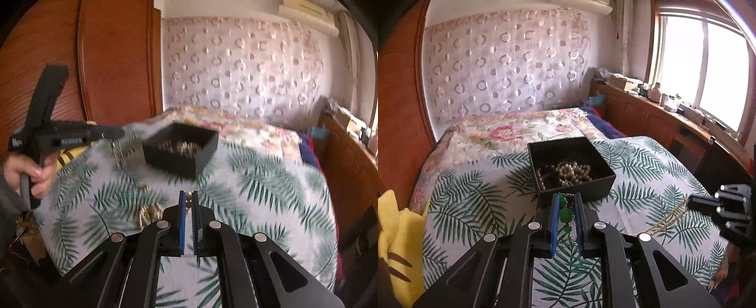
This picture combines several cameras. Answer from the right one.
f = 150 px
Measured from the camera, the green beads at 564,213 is 0.11 meters away.
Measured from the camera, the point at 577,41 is 1.53 meters away.
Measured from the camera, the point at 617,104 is 1.66 meters away.
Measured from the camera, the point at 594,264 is 0.16 meters away.
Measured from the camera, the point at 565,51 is 1.59 meters away.
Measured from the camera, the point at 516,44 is 1.31 meters away.
